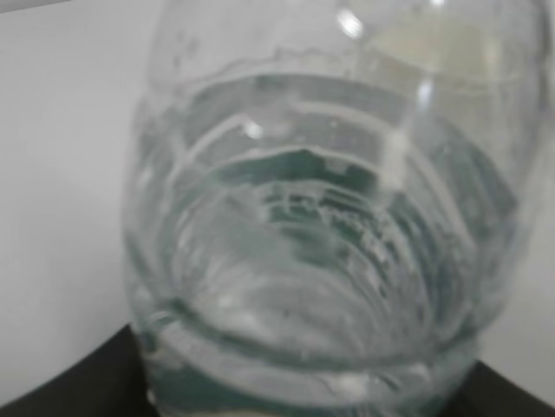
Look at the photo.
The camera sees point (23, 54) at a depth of 31.7 centimetres.
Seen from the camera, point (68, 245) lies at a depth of 18.7 centimetres.
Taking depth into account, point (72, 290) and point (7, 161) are 10.0 centimetres apart.
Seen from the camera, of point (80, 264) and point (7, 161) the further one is point (7, 161).
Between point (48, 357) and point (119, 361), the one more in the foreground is point (119, 361).
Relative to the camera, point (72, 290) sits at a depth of 16.9 centimetres.
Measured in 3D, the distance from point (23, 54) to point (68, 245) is 20.5 centimetres.
